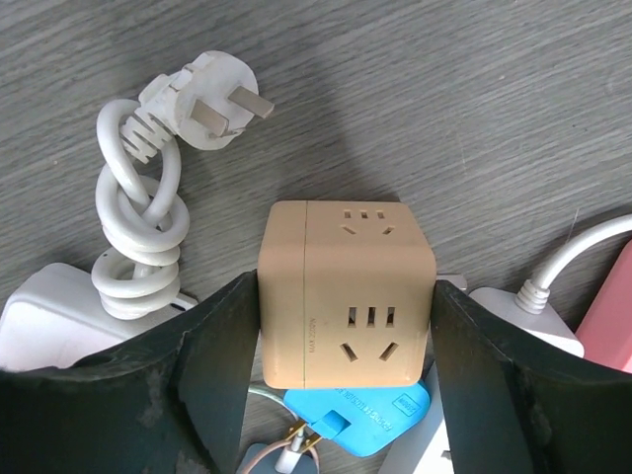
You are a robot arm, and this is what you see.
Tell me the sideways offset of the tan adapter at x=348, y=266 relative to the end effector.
0.1 centimetres right

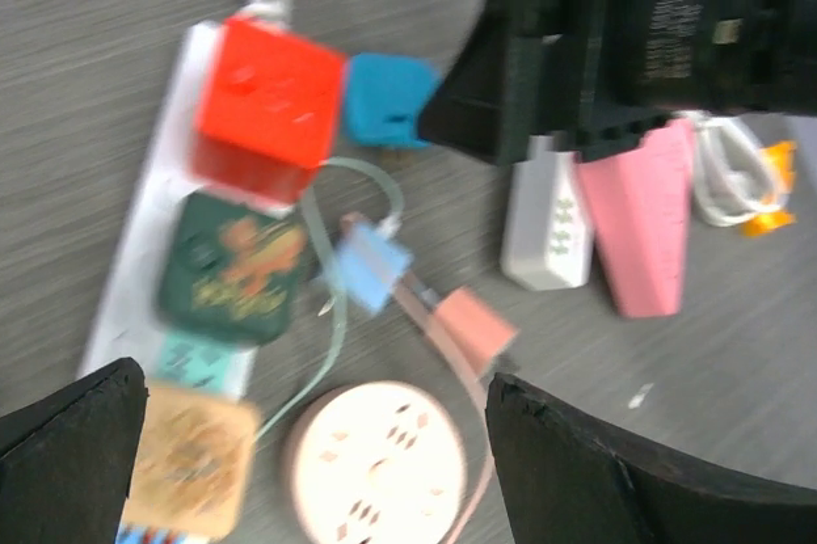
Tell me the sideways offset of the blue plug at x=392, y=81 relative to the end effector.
4.5 centimetres right

